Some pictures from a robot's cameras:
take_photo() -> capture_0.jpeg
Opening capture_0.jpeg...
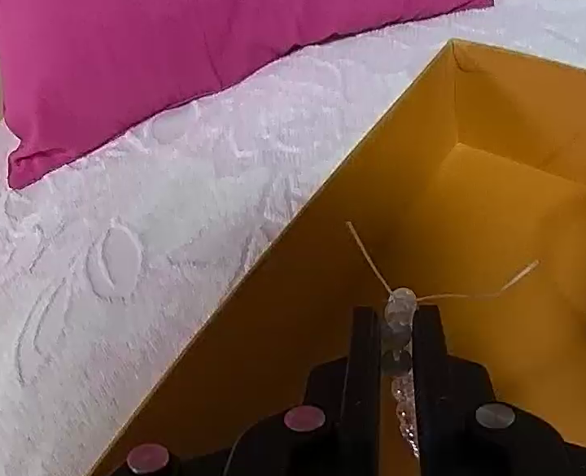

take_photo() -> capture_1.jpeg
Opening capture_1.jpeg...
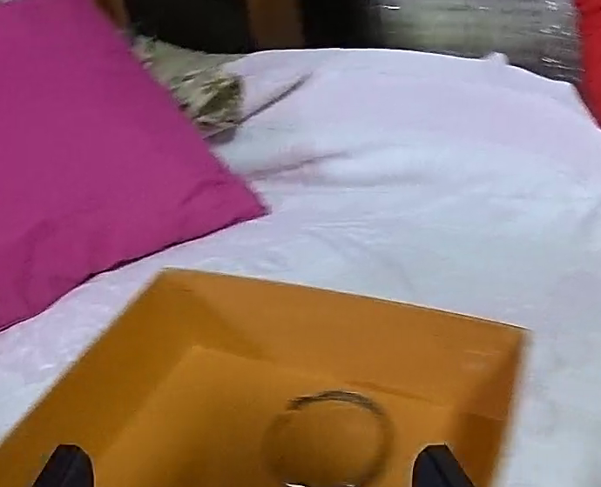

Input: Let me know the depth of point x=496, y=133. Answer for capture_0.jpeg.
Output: ~211mm
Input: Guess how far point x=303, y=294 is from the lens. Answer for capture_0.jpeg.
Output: ~170mm
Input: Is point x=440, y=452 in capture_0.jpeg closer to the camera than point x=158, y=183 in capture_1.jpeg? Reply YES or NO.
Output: YES
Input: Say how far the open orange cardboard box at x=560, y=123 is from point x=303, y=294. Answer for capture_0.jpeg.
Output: ~127mm
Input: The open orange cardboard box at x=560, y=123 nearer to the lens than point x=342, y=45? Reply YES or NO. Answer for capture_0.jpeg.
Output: YES
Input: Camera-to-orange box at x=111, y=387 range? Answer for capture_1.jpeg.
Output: ~262mm
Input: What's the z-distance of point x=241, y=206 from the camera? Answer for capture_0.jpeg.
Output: ~253mm
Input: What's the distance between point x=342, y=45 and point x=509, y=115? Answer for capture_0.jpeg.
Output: ~165mm
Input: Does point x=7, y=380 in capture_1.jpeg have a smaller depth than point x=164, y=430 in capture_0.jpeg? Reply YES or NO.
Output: NO
